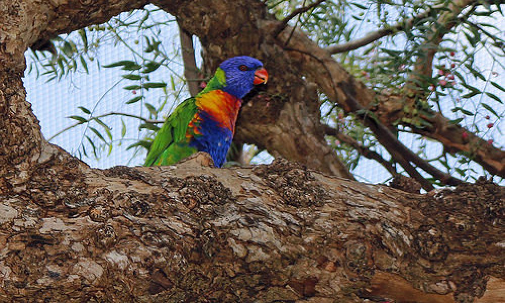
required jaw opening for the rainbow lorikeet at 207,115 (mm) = 74
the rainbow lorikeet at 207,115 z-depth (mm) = 943
